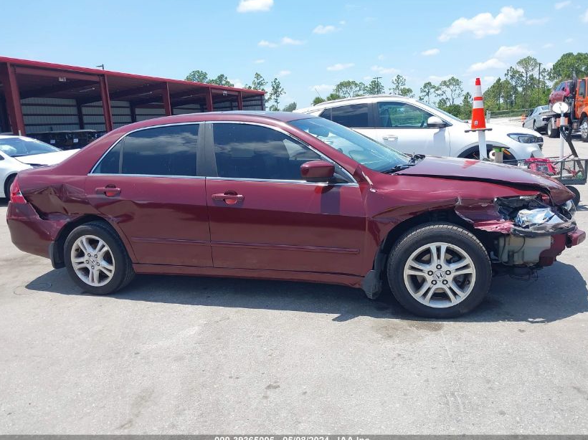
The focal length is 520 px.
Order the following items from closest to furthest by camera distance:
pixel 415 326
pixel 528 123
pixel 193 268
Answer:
pixel 415 326
pixel 193 268
pixel 528 123

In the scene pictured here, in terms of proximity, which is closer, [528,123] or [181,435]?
[181,435]

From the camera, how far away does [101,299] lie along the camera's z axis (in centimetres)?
477

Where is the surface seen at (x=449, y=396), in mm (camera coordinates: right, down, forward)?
(859, 978, 2847)

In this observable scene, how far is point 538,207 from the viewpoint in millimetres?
3893

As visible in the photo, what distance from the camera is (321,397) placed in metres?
2.92

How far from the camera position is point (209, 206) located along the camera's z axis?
14.1ft

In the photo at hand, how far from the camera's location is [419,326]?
3776 mm

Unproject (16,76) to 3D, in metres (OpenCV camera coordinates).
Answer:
(-10.21, -5.28, 18.99)

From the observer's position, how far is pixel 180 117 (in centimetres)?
466

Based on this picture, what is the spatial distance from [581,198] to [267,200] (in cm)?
610

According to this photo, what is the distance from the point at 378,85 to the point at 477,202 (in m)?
66.2

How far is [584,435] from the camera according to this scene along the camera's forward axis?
244 cm

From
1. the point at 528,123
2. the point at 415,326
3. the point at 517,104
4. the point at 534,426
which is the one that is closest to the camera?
the point at 534,426

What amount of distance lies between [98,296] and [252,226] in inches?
69.3

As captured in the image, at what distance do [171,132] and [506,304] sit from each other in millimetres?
3189

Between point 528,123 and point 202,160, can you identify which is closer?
point 202,160

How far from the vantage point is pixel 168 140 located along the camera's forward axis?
4.62 meters

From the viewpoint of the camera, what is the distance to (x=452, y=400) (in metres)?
2.81

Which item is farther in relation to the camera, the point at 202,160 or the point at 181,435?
the point at 202,160

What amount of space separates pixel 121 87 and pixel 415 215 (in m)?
27.1

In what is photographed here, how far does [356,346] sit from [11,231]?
3.73 meters

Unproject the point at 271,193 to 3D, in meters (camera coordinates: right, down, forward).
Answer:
(-0.18, -0.22, 4.13)
